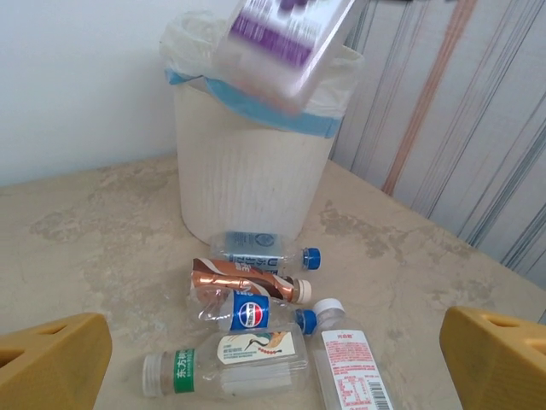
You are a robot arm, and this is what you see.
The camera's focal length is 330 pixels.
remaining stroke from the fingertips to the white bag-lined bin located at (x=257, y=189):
34.2 cm
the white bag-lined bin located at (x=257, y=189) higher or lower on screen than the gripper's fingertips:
higher
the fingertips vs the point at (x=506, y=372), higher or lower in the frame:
higher
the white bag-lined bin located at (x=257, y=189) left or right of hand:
left
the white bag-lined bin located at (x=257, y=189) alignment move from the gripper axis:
left: 2.0 cm, down: 10.9 cm
